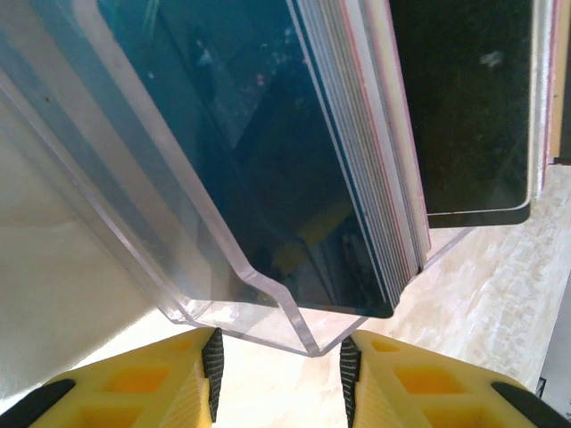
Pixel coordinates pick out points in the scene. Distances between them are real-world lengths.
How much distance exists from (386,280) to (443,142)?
0.095ft

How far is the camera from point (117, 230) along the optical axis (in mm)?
88

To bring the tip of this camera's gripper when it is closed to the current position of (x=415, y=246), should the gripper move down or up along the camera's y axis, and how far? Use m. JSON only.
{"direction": "up", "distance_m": 0.028}

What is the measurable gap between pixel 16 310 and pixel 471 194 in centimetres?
10.3

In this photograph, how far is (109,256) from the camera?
0.09 meters

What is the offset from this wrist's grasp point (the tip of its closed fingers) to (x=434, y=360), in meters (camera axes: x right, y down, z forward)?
(0.031, -0.005, -0.023)

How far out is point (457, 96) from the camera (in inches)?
2.41

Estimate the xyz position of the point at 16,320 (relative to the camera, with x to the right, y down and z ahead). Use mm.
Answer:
(-60, 24, 79)

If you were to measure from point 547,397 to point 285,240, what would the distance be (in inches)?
27.67

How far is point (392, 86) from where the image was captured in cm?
5.3

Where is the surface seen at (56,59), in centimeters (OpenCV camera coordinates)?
(-4.2, -3.0, 6.5)

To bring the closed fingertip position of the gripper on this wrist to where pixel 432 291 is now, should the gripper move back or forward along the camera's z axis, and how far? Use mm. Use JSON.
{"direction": "forward", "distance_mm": 119}

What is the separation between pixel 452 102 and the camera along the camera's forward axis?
62 mm

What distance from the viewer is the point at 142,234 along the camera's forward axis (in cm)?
8.9

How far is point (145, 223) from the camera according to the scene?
8.6cm

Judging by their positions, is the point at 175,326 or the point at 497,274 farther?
the point at 497,274

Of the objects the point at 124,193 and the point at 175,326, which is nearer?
the point at 124,193

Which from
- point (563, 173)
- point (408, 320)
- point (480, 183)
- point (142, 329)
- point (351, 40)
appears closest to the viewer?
point (351, 40)

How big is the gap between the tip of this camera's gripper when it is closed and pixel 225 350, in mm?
36

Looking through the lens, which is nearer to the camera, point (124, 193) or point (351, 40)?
point (351, 40)

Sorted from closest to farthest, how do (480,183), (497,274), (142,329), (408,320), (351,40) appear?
1. (351,40)
2. (480,183)
3. (142,329)
4. (408,320)
5. (497,274)

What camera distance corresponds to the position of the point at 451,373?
0.07 m

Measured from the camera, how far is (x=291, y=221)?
6.1cm

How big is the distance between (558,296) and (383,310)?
0.54 meters

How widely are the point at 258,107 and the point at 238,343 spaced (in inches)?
3.80

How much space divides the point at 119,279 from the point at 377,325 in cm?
13.6

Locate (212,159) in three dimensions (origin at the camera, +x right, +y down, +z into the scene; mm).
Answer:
(-12, -10, 61)
